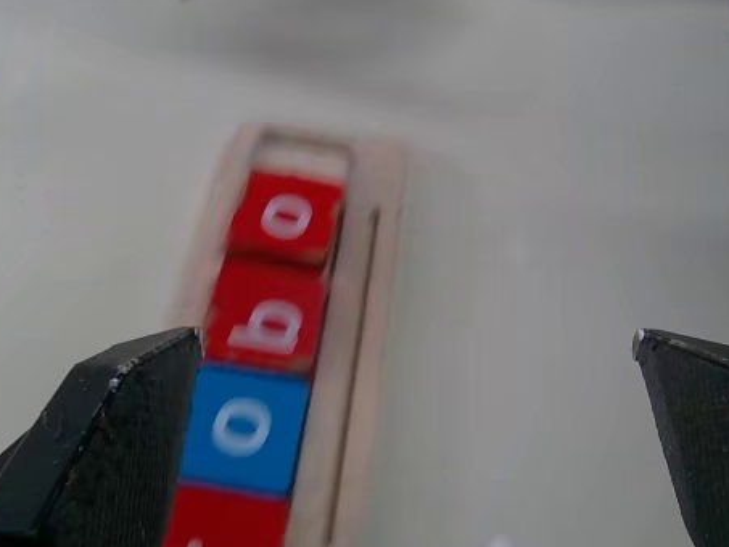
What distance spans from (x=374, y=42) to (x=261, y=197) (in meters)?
0.098

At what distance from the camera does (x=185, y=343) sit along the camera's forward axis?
9.6cm

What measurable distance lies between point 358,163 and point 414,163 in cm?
2.0

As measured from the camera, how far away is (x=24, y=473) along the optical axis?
6.0 cm

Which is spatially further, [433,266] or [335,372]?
[433,266]

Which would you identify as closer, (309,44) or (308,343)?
(308,343)

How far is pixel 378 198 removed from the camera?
21.0cm

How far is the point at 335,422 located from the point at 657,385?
0.301 ft

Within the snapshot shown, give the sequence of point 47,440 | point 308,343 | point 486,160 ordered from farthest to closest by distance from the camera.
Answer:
point 486,160 → point 308,343 → point 47,440

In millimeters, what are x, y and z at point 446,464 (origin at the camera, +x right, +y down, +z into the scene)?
(22, 51, 166)

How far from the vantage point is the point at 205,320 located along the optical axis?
0.177 meters

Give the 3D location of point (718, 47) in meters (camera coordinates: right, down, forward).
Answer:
(0.155, -0.099, 0.280)

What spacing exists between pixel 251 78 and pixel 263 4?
0.145 ft

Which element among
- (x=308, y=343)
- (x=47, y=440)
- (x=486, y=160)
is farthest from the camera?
(x=486, y=160)

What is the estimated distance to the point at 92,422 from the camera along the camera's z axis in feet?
0.216

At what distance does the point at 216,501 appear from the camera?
147mm

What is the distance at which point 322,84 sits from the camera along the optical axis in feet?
0.791

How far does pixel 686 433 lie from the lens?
8.6cm

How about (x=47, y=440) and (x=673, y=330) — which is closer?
(x=47, y=440)

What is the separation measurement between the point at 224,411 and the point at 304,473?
0.026 m

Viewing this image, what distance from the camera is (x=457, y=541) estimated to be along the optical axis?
15.6cm

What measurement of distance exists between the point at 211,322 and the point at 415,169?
0.302 feet

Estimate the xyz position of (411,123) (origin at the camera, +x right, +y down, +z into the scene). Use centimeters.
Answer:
(1.7, -5.5, 23.4)
